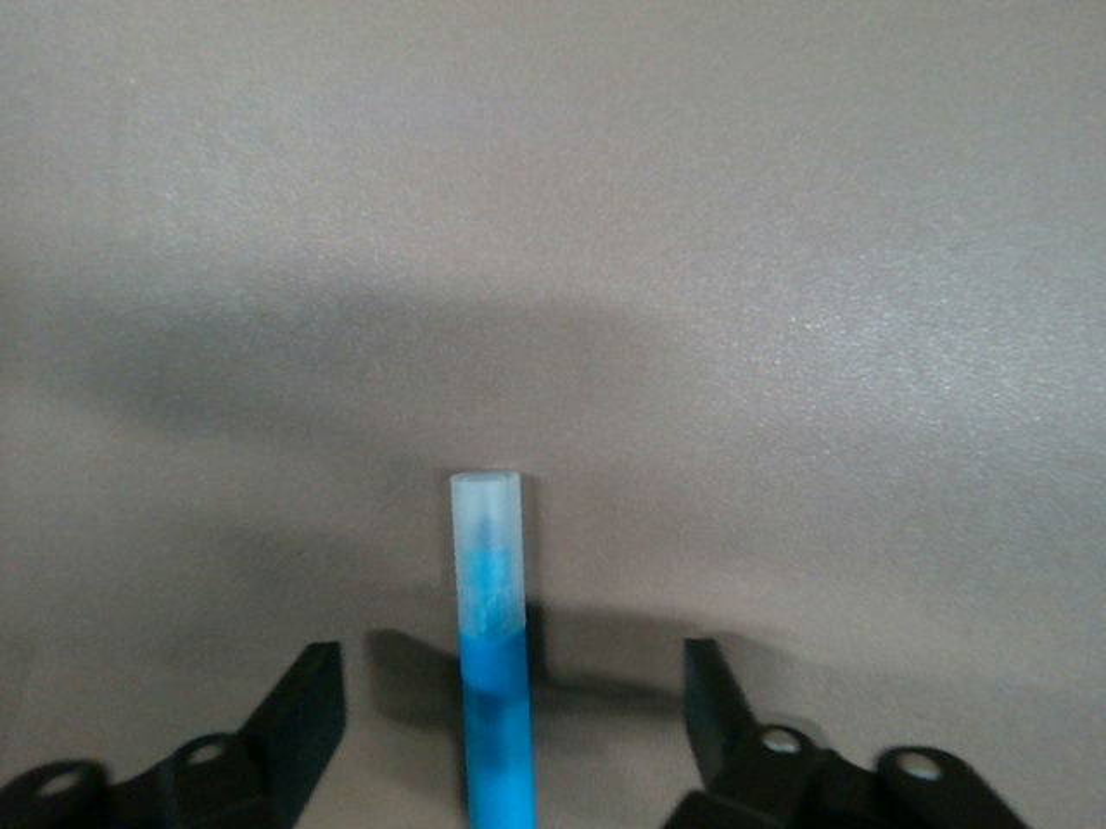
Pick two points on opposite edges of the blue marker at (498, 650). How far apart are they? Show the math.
True size ≈ 1.5 cm
Endpoints: (458, 653), (527, 649)
Apparent size = √((527 - 458)² + (653 - 649)²) = 69 px
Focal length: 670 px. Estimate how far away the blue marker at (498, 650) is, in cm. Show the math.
Distance = focal length × true size / apparent size = 670 × 1.5 / 69 = 14.6 cm
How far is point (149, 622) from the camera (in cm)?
16.1
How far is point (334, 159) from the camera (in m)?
0.15
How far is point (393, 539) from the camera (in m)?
0.15
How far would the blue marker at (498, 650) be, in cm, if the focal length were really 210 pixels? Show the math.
Distance = focal length × true size / apparent size = 210 × 1.5 / 69 = 4.6 cm
